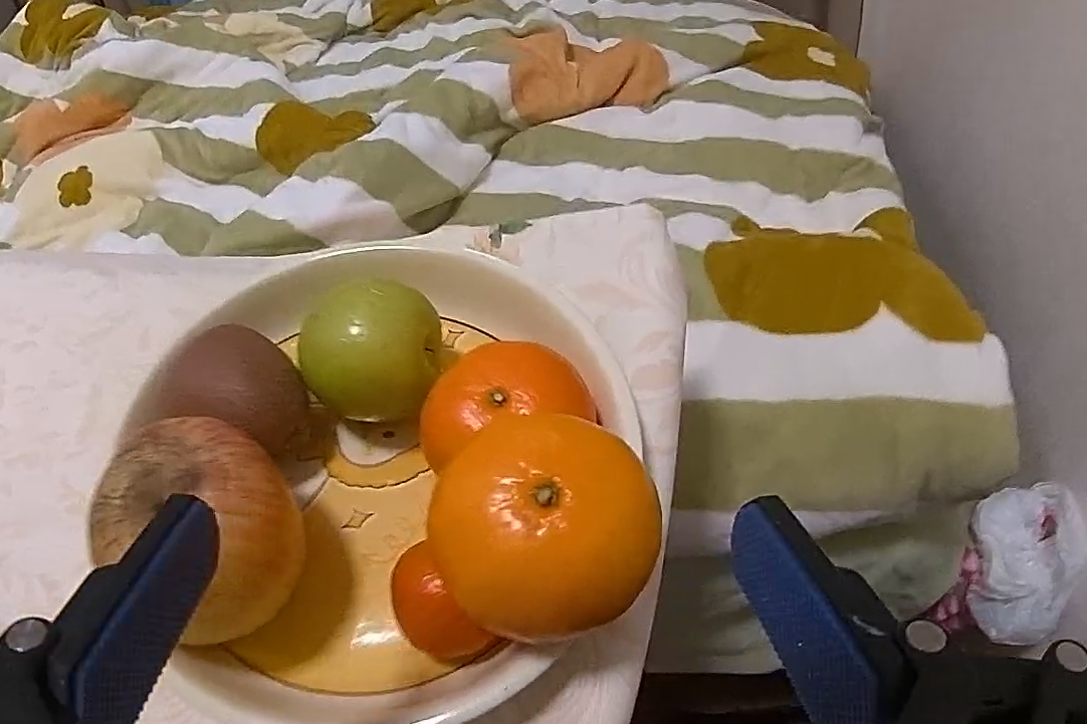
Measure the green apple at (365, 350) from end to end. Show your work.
Actual span: about 5.3 cm
Edge pixels: (297, 350), (441, 350)
Span in the image = 441 - 297 = 144 px
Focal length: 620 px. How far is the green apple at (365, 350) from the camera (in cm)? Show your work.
Depth = focal length * actual span / span in the image = 620 * 5.3 / 144 = 22.8 cm
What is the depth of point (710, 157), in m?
0.628
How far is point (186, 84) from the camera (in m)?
0.859
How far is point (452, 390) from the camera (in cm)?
19.8
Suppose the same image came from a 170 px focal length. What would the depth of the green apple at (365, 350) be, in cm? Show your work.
Depth = focal length * actual span / span in the image = 170 * 5.3 / 144 = 6.3 cm
